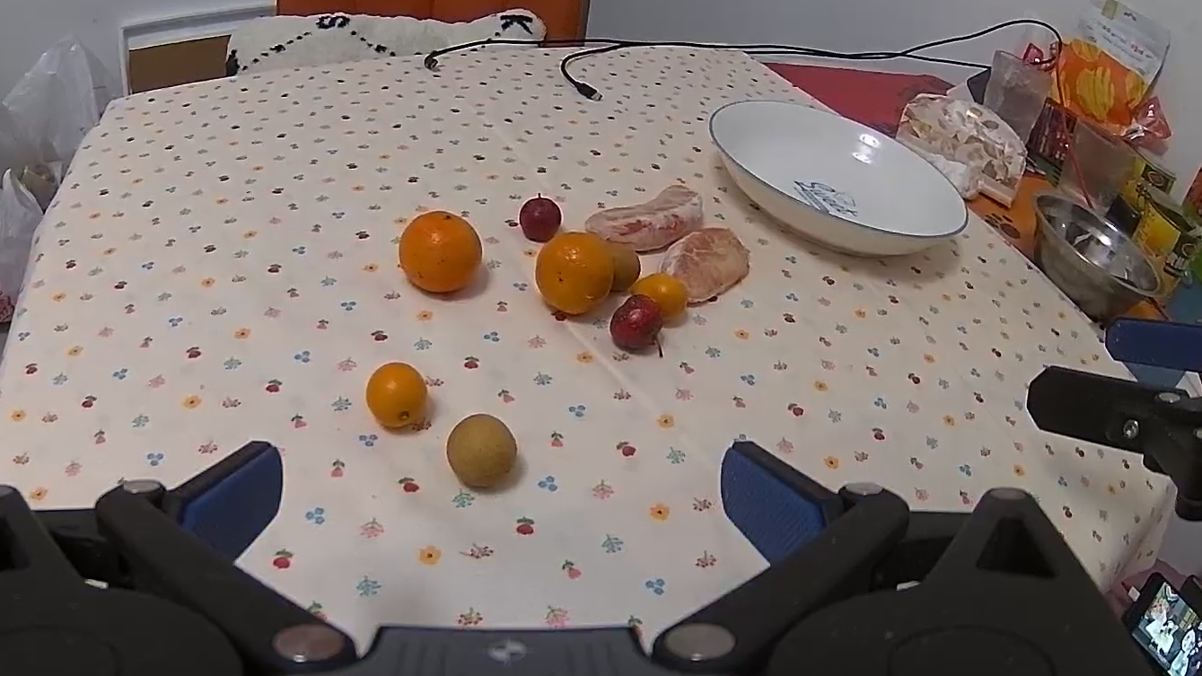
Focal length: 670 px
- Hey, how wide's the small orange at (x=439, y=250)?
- 41 millimeters.
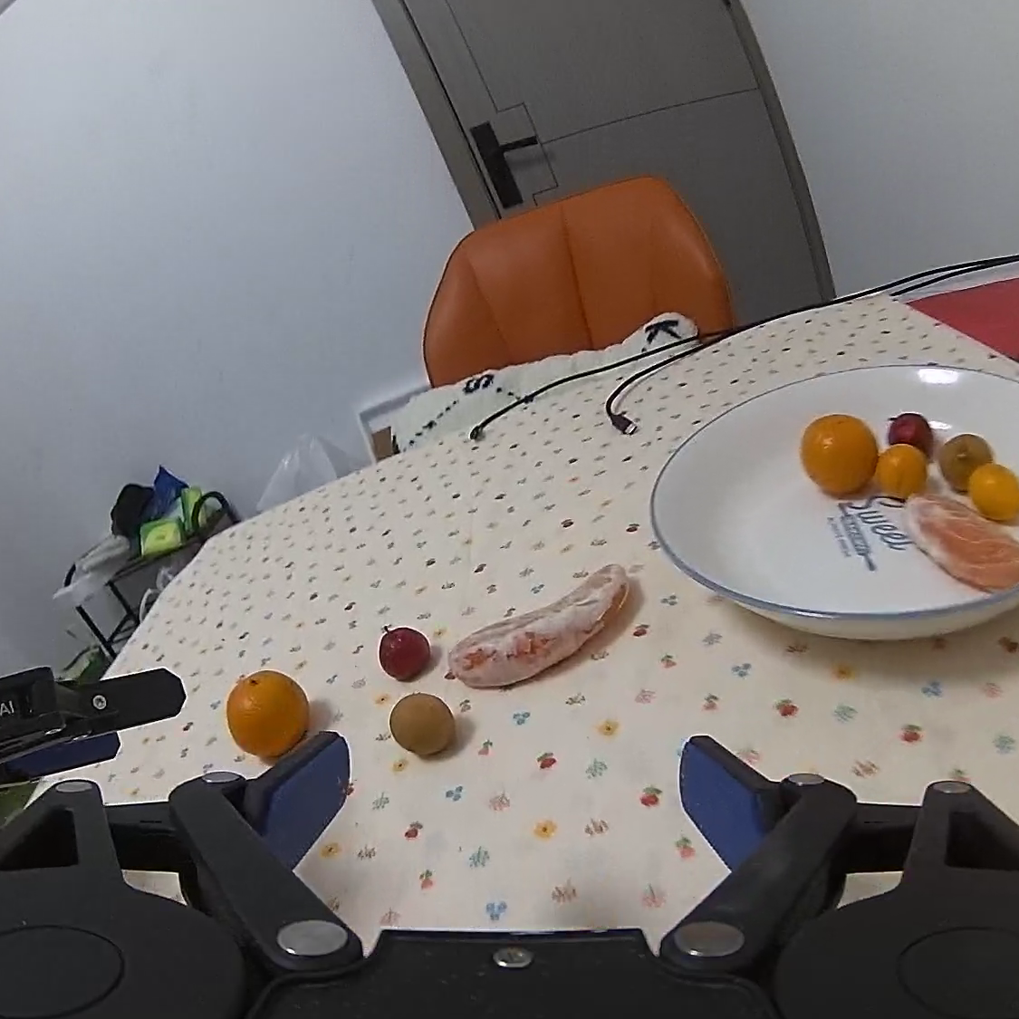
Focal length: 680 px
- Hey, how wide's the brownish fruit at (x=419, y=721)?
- 27 millimeters.
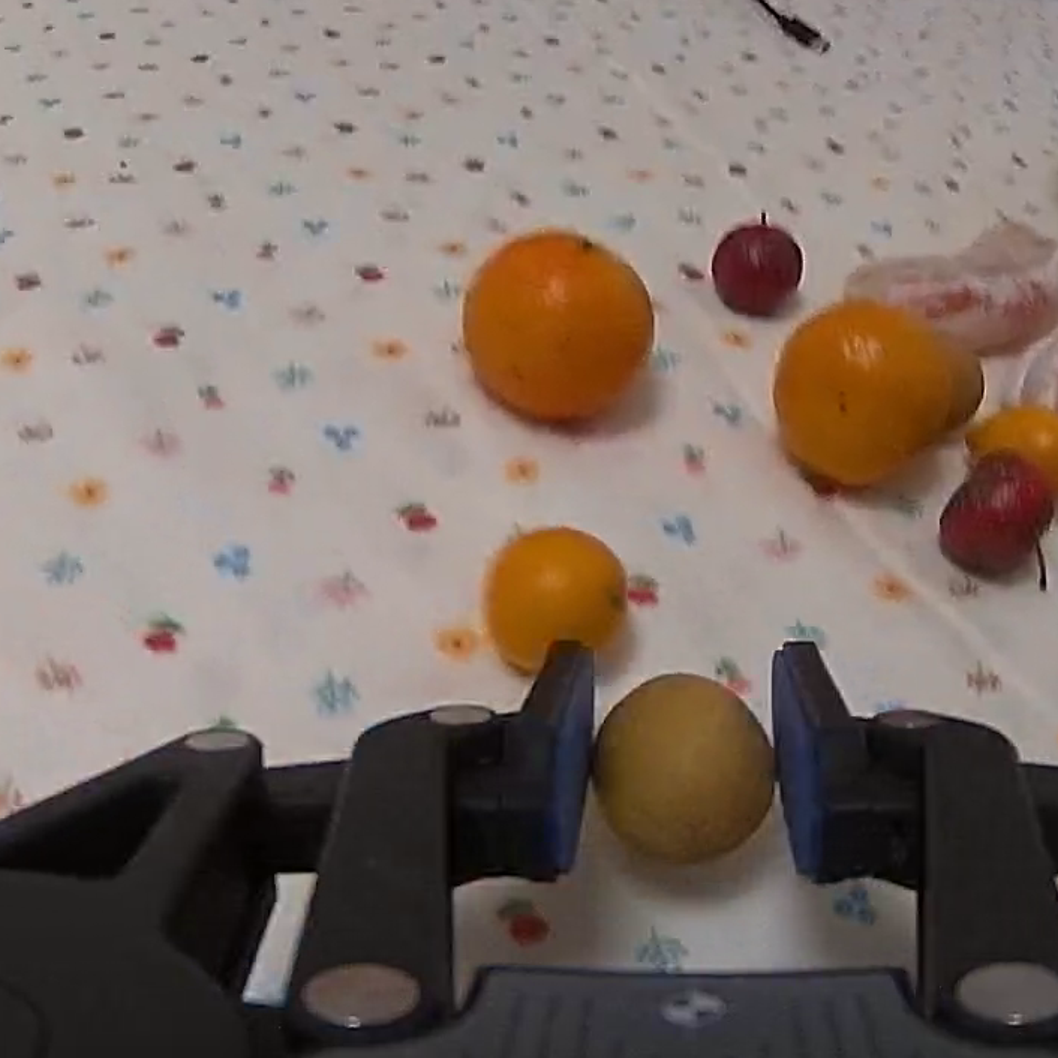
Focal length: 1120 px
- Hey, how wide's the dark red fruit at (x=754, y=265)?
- 25 millimeters.
